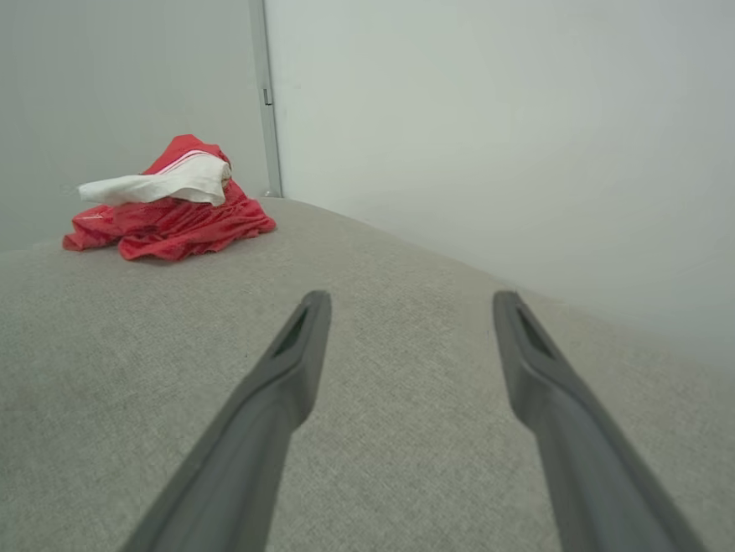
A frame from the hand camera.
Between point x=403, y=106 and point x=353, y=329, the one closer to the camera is point x=353, y=329.
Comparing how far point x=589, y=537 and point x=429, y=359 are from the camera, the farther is point x=429, y=359.
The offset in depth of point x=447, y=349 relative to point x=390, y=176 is -0.441 m.
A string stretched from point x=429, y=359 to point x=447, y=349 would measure 0.018 m.
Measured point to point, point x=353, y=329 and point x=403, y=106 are 0.475 m apart.
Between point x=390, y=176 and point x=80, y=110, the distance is 0.514 m.
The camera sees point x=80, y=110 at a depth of 0.693 m.
